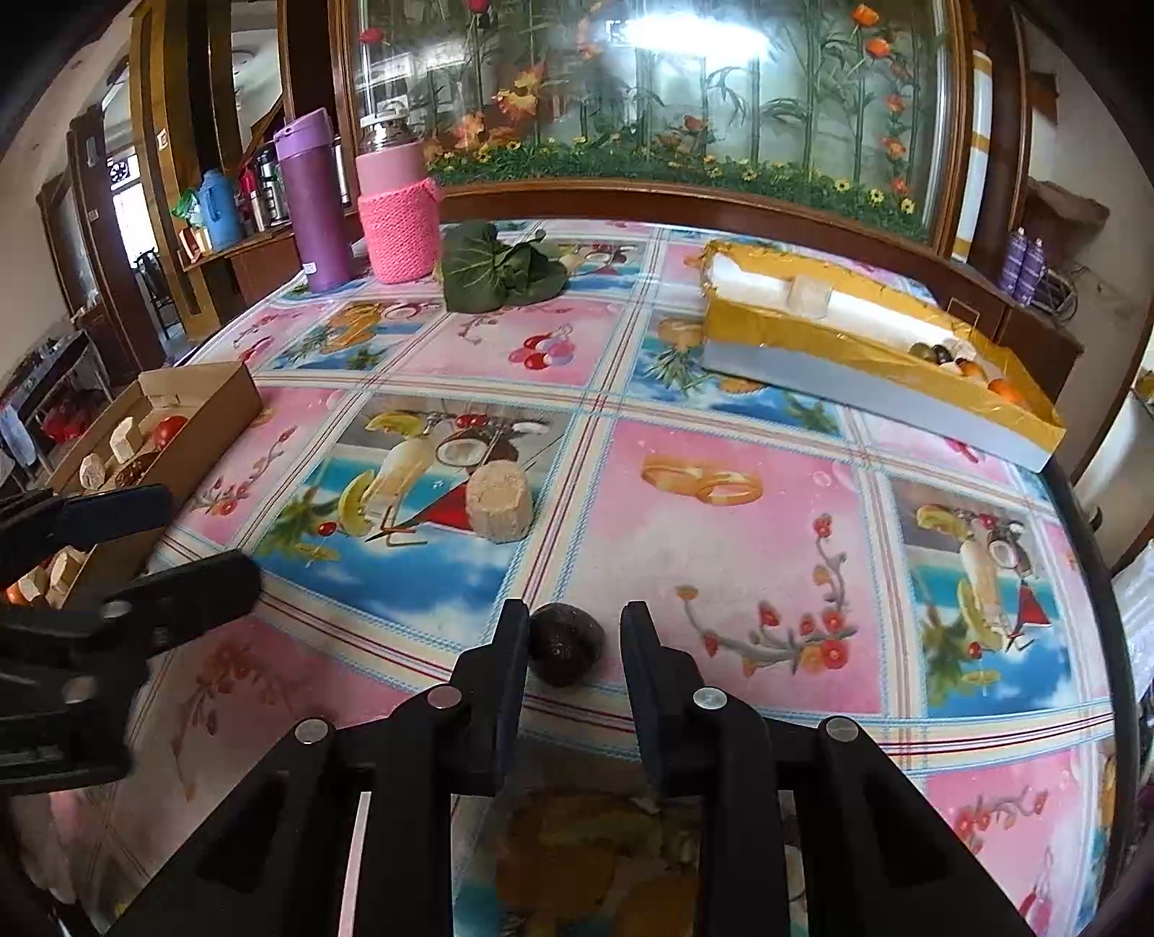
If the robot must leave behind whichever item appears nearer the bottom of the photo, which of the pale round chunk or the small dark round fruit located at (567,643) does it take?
the pale round chunk
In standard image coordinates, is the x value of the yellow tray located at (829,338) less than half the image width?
no
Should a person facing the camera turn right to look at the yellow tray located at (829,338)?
no
